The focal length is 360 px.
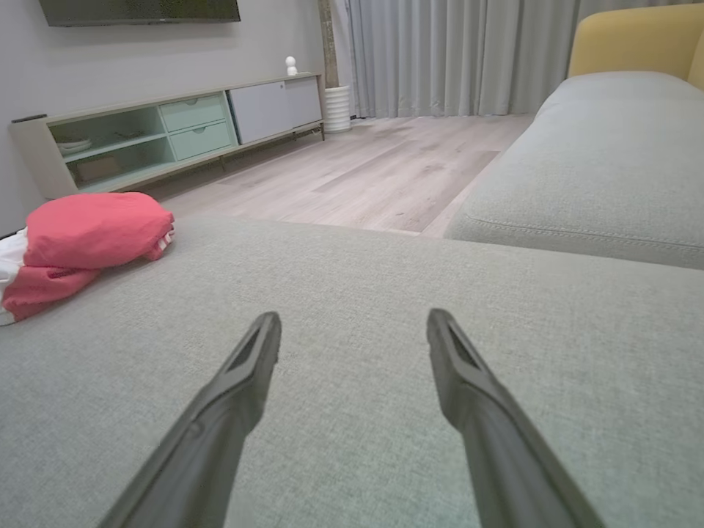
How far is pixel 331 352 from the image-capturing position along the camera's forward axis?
0.230m

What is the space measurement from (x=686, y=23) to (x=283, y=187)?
7.601 feet

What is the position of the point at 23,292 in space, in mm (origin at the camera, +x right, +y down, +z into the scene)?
(-303, 26, 320)

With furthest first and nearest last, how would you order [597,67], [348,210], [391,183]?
[597,67], [391,183], [348,210]

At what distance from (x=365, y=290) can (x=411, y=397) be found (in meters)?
0.117

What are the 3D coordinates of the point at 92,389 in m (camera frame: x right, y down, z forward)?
(-0.175, 0.084, 0.232)

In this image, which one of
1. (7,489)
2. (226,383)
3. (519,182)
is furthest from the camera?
(519,182)

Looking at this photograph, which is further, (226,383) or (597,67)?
(597,67)

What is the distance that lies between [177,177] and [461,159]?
6.278 feet

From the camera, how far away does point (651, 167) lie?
1.758ft

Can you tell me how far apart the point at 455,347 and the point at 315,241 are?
1.090 feet

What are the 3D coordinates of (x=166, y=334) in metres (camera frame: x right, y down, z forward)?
(-0.144, 0.054, 0.274)

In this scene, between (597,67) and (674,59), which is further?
(597,67)

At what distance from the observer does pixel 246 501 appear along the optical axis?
0.154 meters

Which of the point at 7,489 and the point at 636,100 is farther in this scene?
the point at 636,100

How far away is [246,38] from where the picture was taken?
2.694 meters

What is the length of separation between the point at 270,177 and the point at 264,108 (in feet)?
1.950

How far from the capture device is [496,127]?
2.856 metres

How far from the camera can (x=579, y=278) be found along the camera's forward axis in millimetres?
284

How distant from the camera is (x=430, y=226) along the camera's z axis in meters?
1.348

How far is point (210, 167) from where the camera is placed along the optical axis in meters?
2.692

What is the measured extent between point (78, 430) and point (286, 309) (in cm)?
15.1

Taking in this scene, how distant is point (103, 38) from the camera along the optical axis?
1959 millimetres
